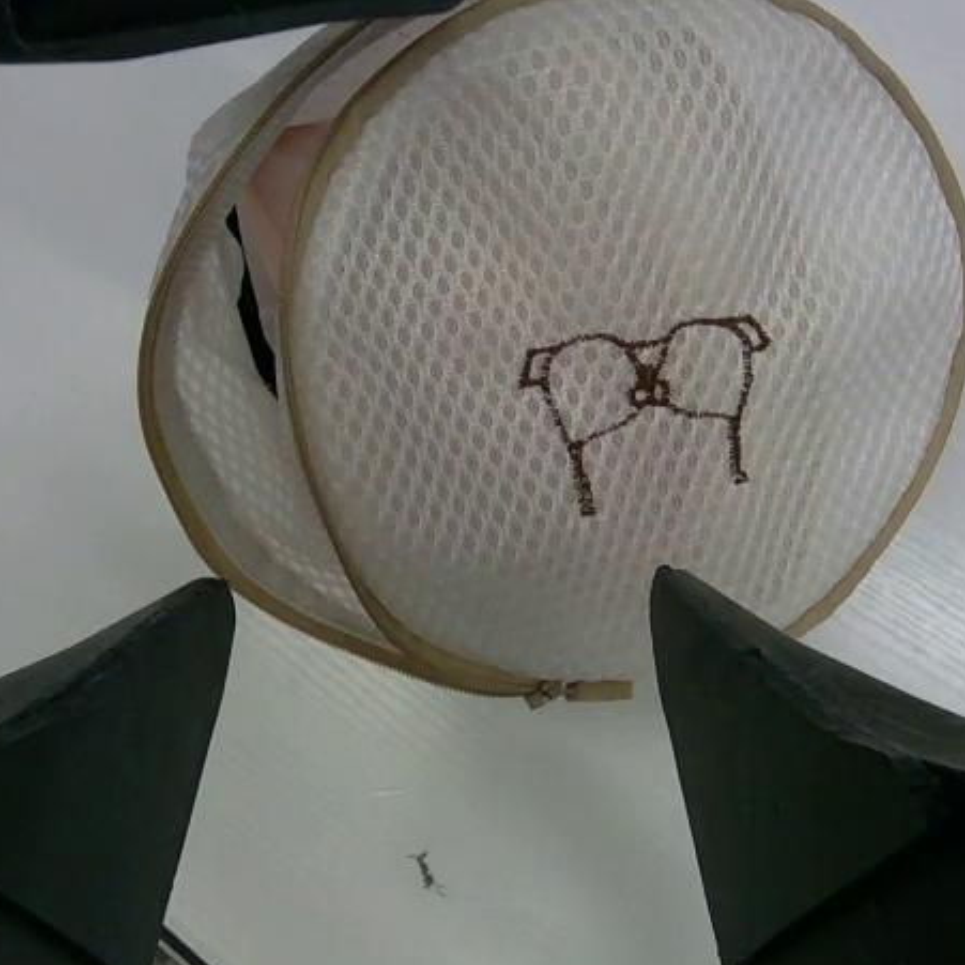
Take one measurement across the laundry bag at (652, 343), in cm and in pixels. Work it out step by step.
Actual size: about 18.5 cm
Endpoints: (170, 242), (957, 407)
Size in the image = sqrt((957 - 170)^2 + (407 - 242)^2) = 804 px
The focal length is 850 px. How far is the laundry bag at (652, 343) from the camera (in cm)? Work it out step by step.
Distance = focal length * actual size / size in the image = 850 * 18.5 / 804 = 19.6 cm
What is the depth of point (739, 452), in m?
0.192
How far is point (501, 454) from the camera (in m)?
0.183
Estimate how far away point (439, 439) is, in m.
0.181
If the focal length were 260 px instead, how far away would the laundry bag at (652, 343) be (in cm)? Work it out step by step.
Distance = focal length * actual size / size in the image = 260 * 18.5 / 804 = 6.0 cm
